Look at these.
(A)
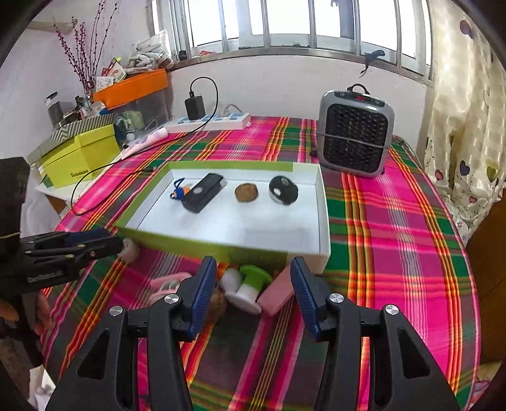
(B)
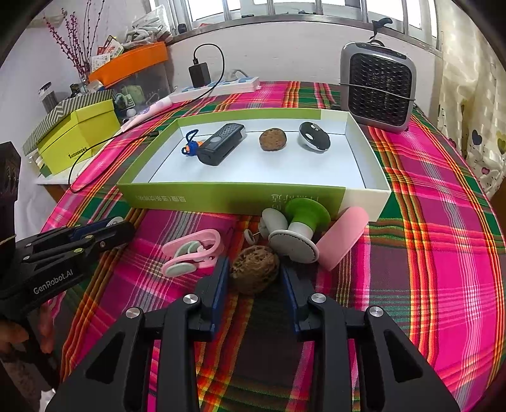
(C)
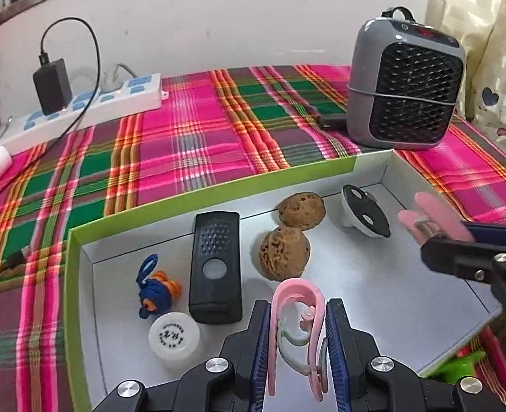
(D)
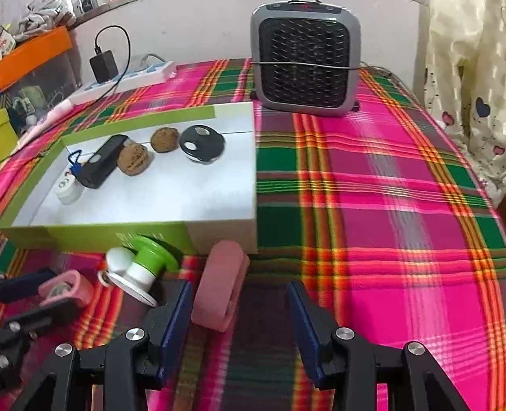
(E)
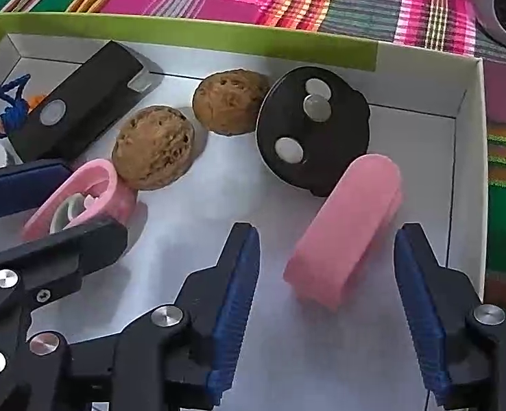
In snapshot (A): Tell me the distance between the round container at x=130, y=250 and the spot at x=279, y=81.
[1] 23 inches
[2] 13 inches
[1] 23 inches
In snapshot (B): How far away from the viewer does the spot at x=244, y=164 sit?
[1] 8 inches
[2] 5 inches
[1] 8 inches
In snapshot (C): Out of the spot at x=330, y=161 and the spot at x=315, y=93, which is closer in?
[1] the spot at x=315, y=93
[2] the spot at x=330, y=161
[2] the spot at x=330, y=161
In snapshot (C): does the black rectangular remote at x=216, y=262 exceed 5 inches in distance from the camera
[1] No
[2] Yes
[2] Yes
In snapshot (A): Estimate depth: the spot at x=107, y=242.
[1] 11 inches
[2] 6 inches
[2] 6 inches
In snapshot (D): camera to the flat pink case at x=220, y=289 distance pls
5 inches
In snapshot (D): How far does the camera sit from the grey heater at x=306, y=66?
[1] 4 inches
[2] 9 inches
[2] 9 inches
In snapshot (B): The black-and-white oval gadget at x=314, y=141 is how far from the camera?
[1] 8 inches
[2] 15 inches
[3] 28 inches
[1] 8 inches
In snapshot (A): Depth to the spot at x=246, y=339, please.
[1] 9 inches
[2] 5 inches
[2] 5 inches
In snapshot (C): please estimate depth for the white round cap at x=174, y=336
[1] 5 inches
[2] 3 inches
[1] 5 inches
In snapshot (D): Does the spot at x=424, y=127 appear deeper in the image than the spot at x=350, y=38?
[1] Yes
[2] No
[1] Yes
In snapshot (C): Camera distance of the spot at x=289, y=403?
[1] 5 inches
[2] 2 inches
[1] 5 inches
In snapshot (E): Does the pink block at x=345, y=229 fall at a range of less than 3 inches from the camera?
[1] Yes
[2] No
[2] No
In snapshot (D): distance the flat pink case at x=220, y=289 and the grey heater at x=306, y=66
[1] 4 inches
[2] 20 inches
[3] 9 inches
[3] 9 inches
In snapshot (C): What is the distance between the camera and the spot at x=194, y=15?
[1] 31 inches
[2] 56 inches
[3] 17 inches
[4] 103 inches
[3] 17 inches
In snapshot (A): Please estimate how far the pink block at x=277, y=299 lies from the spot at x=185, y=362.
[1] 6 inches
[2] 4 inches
[2] 4 inches
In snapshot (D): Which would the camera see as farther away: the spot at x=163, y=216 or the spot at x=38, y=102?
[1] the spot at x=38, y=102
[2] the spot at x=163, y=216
[1] the spot at x=38, y=102
